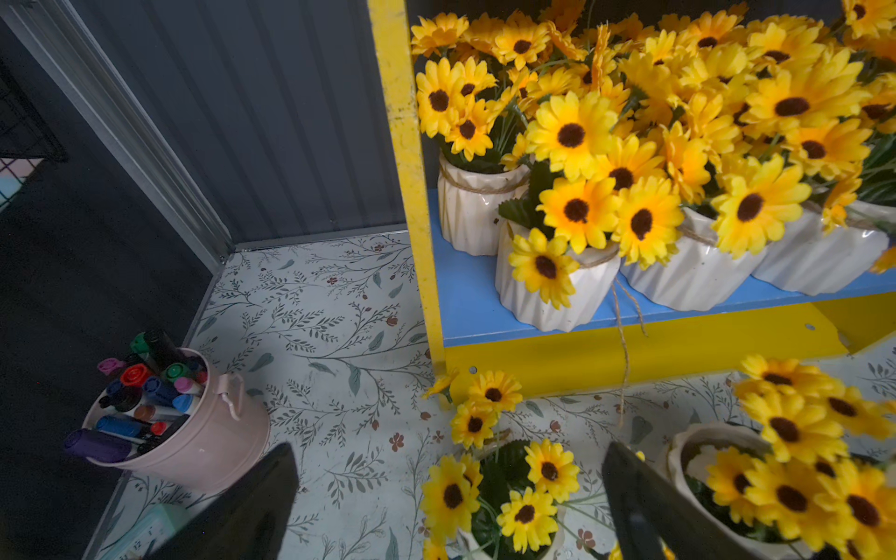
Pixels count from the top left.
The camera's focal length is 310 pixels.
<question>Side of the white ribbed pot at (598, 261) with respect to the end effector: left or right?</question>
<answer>right</answer>
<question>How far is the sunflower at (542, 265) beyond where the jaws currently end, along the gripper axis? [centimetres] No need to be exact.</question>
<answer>7 cm</answer>
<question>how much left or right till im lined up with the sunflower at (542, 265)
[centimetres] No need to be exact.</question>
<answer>right by 4 cm</answer>
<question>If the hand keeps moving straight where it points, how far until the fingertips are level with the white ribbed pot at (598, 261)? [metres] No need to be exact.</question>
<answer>0.12 m</answer>
